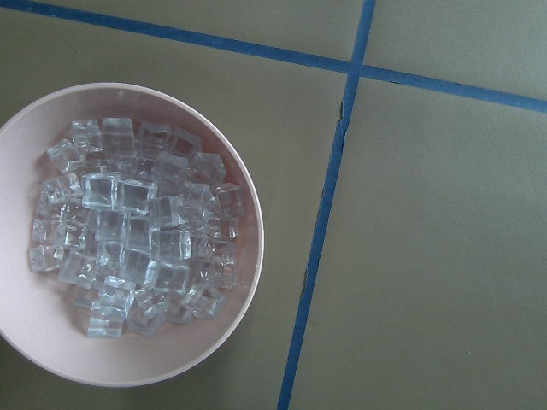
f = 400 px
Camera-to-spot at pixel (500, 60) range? 13.2 in
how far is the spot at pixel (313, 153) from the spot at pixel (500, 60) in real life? 7.0 in
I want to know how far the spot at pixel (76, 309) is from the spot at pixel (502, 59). 16.1 in
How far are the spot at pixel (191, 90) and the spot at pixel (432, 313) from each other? 11.4 in
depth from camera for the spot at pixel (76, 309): 12.3 in
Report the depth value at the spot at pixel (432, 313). 13.9 in
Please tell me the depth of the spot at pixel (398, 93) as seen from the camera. 13.4 in
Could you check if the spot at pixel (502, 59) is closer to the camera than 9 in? no
